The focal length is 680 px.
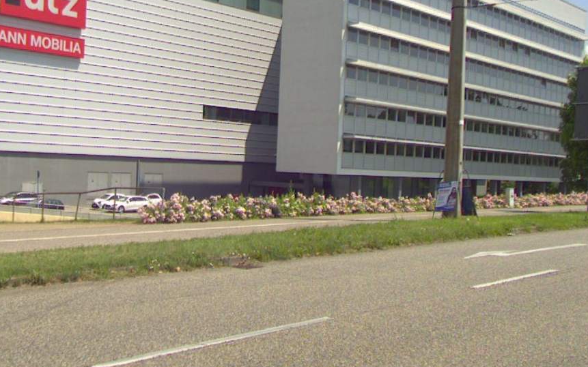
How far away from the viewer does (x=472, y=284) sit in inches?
385

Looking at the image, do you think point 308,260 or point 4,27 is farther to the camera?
point 4,27

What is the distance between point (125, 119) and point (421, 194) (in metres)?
45.0

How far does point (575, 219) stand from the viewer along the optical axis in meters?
22.1

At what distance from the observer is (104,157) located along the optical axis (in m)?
64.8

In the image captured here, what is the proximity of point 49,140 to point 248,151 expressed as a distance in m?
26.4

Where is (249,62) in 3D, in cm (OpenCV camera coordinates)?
(-527, -1363, 7959)

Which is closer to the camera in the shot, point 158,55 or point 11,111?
point 11,111

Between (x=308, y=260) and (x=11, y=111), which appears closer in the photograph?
(x=308, y=260)

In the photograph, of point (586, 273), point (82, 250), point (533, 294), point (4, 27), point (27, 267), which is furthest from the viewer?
point (4, 27)

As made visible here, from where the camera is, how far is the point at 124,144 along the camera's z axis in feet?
218

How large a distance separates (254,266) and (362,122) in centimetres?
5787

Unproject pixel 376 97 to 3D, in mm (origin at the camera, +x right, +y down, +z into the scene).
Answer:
(7538, -7837, 66927)

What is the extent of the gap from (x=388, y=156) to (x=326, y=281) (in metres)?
62.6

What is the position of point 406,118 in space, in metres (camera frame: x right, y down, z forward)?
(11.36, -6.57, 73.91)

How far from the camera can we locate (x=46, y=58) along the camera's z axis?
59189 mm

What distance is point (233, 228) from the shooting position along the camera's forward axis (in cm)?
1509

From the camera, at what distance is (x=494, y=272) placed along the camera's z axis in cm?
1120

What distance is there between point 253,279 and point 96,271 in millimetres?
2150

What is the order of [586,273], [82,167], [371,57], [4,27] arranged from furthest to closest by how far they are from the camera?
[371,57] > [82,167] > [4,27] > [586,273]

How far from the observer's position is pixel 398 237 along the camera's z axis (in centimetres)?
1488

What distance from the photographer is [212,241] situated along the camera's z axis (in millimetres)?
12055

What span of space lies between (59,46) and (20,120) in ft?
25.4
